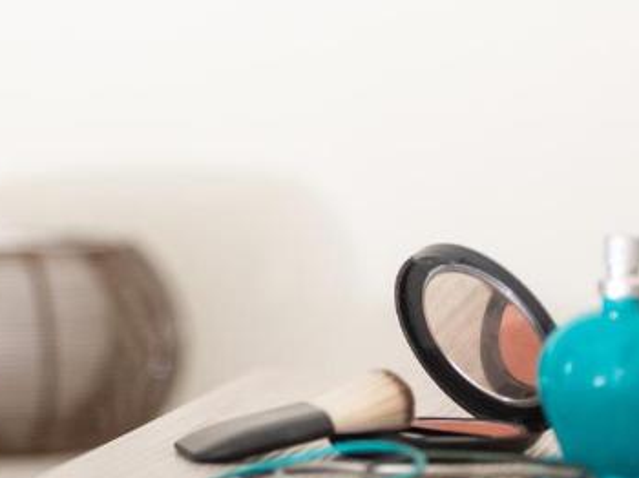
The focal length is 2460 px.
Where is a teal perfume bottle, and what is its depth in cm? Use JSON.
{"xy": [621, 378], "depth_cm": 85.7}
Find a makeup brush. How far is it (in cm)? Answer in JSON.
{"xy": [305, 420], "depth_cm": 94.2}
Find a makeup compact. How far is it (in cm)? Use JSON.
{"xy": [475, 347], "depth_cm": 99.3}
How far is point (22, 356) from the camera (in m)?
1.41
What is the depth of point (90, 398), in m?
1.44
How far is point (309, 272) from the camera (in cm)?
160.8
